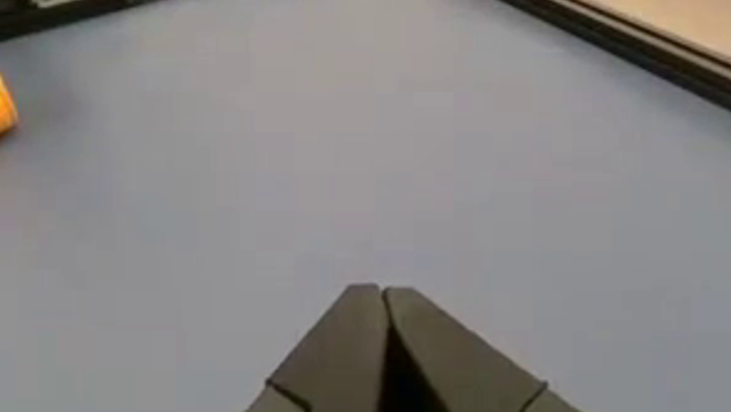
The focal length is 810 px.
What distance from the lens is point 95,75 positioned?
1.846 ft

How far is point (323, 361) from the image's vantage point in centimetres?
8.0

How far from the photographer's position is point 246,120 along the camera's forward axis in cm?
48.5

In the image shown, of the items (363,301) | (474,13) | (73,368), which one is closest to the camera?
(363,301)

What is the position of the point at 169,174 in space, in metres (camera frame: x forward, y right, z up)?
(0.436, -0.109, 0.017)

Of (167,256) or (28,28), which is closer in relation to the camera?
(167,256)

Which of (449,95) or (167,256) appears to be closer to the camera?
(167,256)

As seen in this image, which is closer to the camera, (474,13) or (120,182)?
(120,182)

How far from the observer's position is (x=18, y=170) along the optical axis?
1.489ft

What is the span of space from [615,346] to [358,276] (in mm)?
108

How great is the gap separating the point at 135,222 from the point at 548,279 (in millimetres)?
202

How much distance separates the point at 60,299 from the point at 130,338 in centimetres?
4.7

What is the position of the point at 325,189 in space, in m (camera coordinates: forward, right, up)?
(0.414, -0.021, 0.009)

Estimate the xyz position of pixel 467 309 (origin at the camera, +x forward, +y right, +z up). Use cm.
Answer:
(33.0, 4.0, -4.1)

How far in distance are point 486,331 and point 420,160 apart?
136mm

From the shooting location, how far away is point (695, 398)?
0.281m

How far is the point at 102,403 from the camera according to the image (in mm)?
297

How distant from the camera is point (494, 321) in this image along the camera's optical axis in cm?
32.3

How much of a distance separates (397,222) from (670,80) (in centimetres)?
20.9

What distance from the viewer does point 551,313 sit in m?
0.323

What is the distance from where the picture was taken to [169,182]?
0.429 m

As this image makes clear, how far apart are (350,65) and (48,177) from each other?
211 mm

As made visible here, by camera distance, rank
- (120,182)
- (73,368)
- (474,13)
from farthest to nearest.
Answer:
(474,13) > (120,182) > (73,368)
